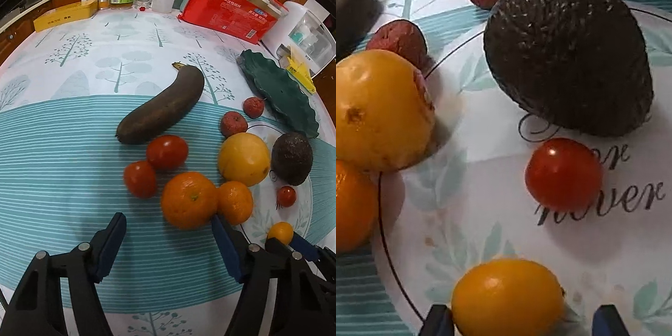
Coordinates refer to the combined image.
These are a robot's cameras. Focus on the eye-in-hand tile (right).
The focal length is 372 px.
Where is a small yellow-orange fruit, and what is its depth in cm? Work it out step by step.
Position in the image: (508, 303)
Edge pixels: (450, 306), (566, 306)
Apparent size = 566 − 450 = 116 px
True size ≈ 3.7 cm
Distance from the camera = focal length × true size / apparent size = 372 × 3.7 / 116 = 11.9 cm
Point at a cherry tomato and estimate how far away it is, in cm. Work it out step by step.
Position in the image: (562, 173)
Edge pixels: (529, 158), (599, 193)
Apparent size = √((599 − 529)² + (193 − 158)²) = 78 px
True size ≈ 2.8 cm
Distance from the camera = focal length × true size / apparent size = 372 × 2.8 / 78 = 13.4 cm
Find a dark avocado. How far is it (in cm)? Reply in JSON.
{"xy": [567, 51], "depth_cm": 11.3}
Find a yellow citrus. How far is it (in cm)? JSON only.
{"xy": [373, 108], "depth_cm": 12.7}
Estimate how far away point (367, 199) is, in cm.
13.6
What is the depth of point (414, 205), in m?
0.155
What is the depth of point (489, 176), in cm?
15.4
